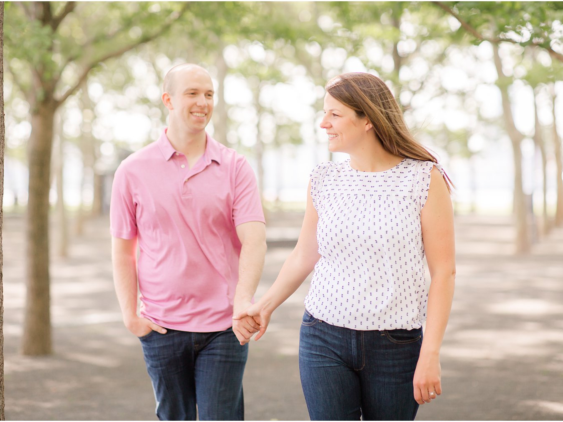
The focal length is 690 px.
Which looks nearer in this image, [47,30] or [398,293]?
[398,293]

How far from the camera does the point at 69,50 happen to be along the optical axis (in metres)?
9.60

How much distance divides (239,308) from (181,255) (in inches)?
15.8

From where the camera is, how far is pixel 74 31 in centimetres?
2040

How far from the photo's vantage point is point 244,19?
366 inches

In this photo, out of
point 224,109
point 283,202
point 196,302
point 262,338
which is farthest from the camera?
point 283,202

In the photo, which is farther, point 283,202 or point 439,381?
point 283,202

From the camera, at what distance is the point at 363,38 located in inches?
518

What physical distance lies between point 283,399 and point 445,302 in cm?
407

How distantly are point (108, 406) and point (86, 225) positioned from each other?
30.7 meters

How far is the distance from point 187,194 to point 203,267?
379 mm

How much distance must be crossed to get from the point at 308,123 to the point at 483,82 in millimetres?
18003

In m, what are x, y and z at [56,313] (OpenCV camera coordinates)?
(-3.68, 1.68, 11.23)

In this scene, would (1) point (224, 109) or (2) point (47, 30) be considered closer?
(2) point (47, 30)

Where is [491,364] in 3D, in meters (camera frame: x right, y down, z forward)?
(2.31, 1.69, 7.60)

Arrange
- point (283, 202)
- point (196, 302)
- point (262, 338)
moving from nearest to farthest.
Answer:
point (196, 302)
point (262, 338)
point (283, 202)

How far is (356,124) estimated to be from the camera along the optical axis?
2.84 metres

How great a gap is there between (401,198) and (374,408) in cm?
85

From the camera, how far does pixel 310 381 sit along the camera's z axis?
2835mm

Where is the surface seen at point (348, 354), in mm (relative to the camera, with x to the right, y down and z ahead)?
(267, 574, 2749)

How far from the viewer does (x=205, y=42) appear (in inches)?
359

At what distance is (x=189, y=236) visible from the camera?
136 inches

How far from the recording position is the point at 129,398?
6512 millimetres
